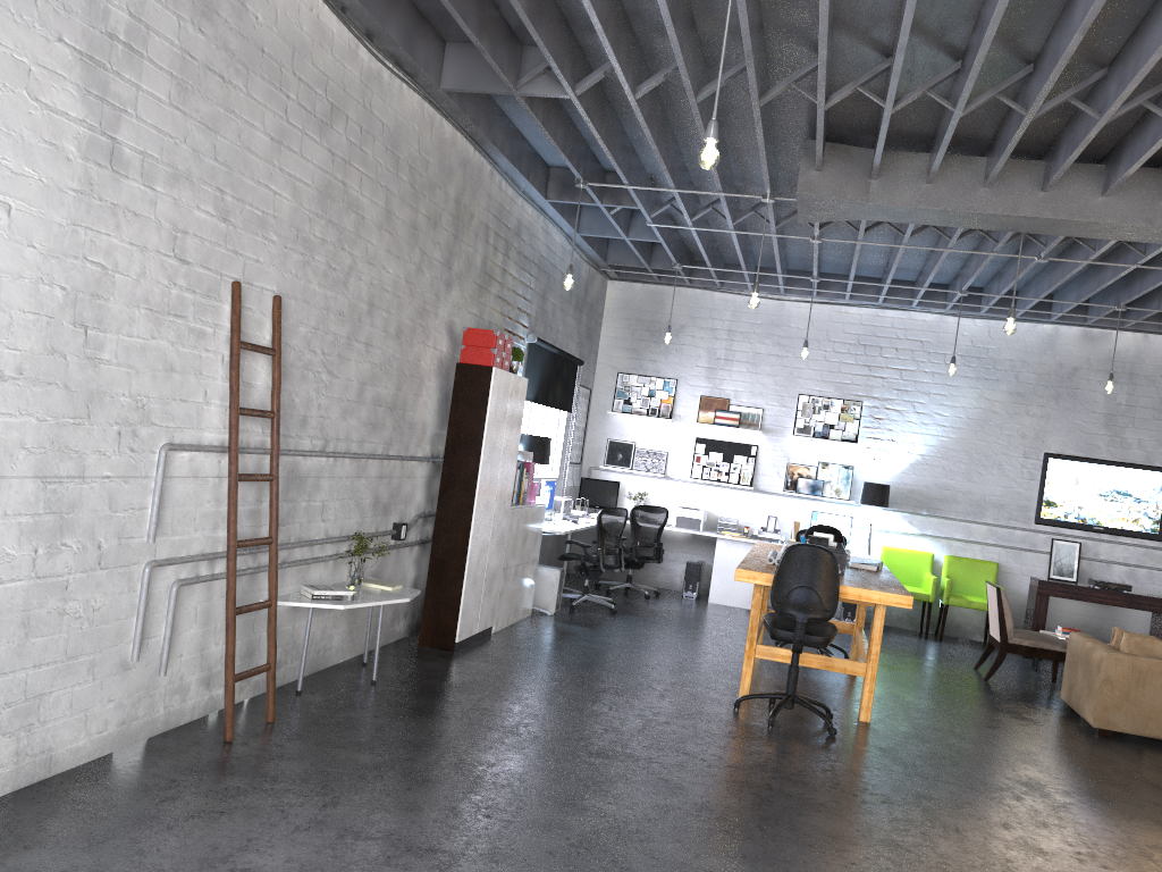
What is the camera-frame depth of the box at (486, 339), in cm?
726.7
